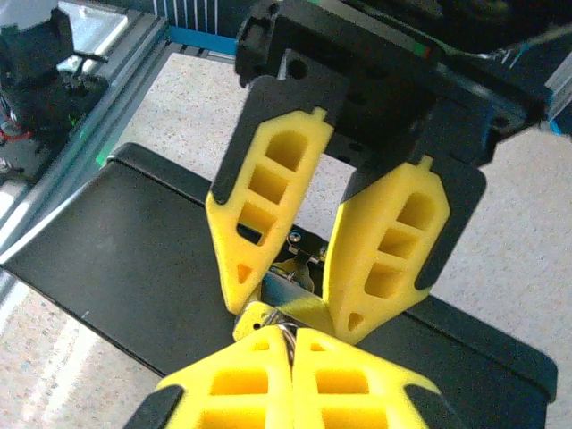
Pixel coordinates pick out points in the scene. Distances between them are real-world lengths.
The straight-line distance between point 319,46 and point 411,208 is 2.2 in.
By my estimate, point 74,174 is 16.3 in from the camera.
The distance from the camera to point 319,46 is 3.9 in.
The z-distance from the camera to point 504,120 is 4.5 in.
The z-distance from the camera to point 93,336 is 12.0 in.
